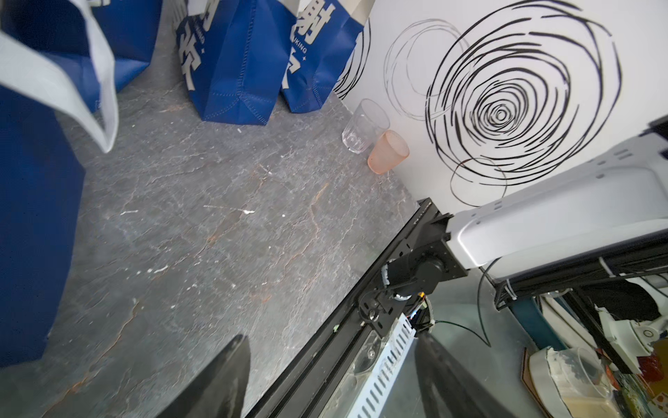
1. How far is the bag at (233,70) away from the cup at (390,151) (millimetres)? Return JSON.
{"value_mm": 333}
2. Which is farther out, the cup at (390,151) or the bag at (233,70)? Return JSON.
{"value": "cup"}
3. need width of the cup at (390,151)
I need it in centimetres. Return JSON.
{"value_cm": 6.7}
